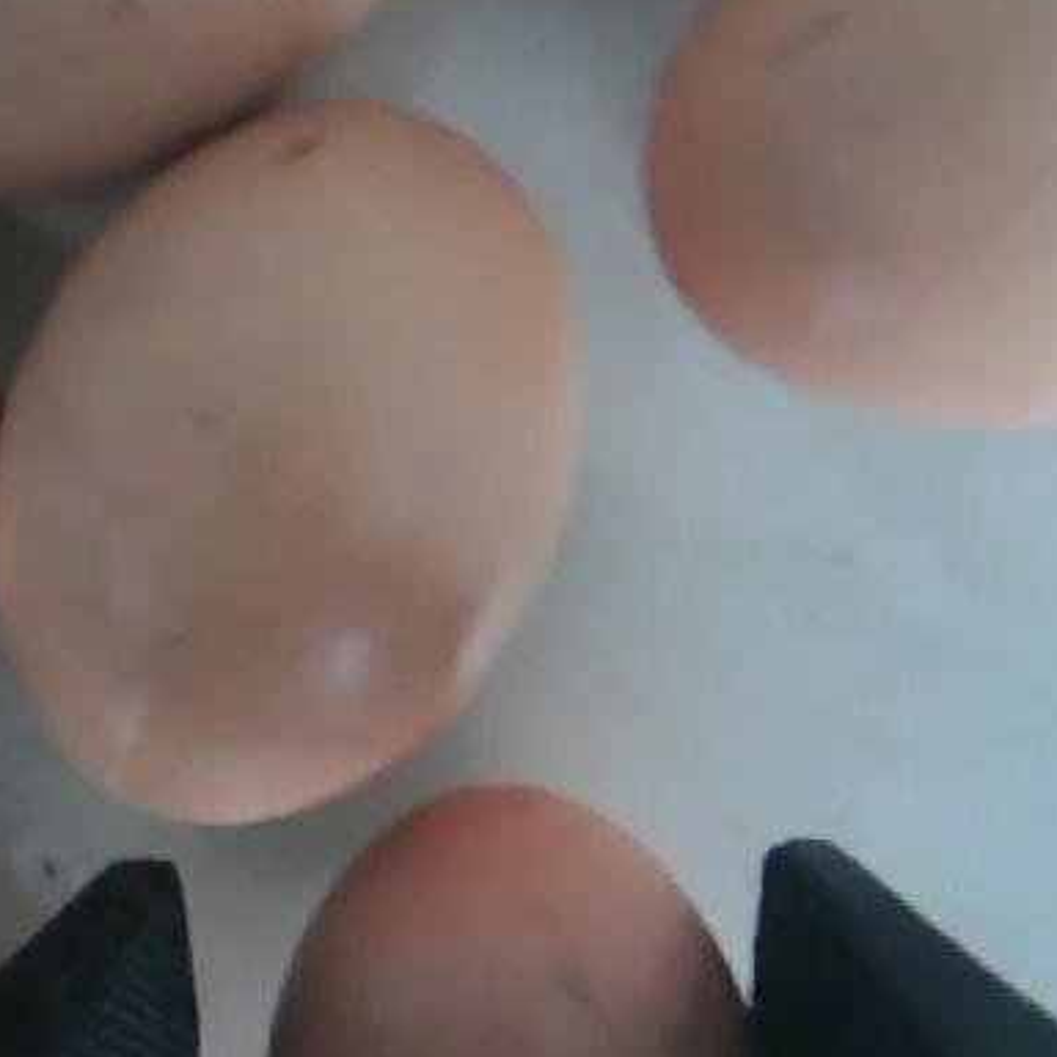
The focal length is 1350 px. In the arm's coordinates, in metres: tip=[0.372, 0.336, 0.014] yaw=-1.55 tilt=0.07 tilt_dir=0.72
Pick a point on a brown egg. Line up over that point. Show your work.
Brown egg: pixel (287, 450)
Going straight down, the gripper lands at: (469, 951)
Offset right in the image: about -0.014 m
Offset up in the image: about 0.049 m
Image right, in the arm's axes = (cos(yaw), sin(yaw)) = (cos(-1.55), sin(-1.55)) = (0.021, -1.000)
Image up, in the arm's axes = (-sin(yaw), cos(yaw)) = (1.000, 0.021)
Move = offset right * image right + offset up * image up = -0.014 * (0.021, -1.000) + 0.049 * (1.000, 0.021) = (0.049, 0.015) m
Target = tip + move = (0.372, 0.336) + (0.049, 0.015) = (0.421, 0.351) m
Distance to move = sqrt(0.049^2 + 0.015^2) = 0.051 m
Lined up to begin with (within 0.02 m)? 0.051 >= 0.02, so no
